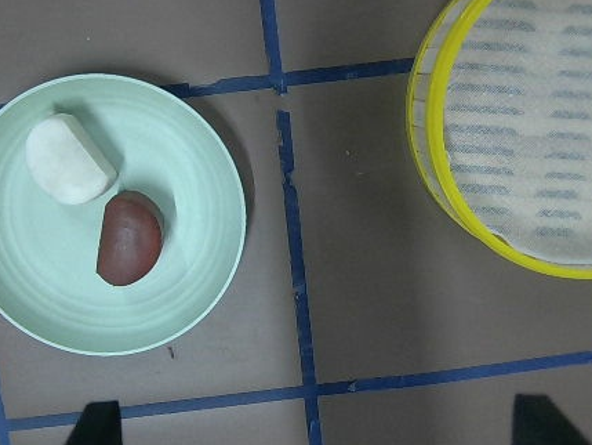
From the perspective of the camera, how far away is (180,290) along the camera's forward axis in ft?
1.554

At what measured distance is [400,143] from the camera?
0.469 metres

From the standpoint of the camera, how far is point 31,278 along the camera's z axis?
0.463 m

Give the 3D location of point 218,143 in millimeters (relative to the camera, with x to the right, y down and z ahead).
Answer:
(-53, -54, 432)

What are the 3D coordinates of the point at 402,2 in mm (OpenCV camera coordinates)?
(75, -155, 447)

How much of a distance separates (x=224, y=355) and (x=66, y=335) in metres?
0.118

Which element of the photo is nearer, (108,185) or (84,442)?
(84,442)

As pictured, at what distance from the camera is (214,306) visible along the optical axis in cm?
48.7

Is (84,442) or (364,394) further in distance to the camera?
(364,394)

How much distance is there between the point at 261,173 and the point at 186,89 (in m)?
0.081

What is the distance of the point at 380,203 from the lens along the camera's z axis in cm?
47.8

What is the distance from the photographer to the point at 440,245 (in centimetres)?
48.8

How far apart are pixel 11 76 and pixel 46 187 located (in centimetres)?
8.6

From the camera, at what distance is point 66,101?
0.431m

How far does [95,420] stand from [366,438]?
1.361 ft

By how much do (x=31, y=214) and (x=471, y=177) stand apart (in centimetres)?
31.3

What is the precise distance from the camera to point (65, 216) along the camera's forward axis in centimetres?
46.0

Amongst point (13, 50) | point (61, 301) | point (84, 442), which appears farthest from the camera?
point (61, 301)

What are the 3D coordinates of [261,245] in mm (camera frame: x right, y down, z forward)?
(-26, 17, 479)

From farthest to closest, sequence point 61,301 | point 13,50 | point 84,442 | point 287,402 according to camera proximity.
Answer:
point 287,402
point 61,301
point 13,50
point 84,442

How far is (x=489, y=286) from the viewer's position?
1.633 feet

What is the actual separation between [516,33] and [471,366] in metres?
0.252

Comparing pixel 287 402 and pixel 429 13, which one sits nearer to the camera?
pixel 429 13
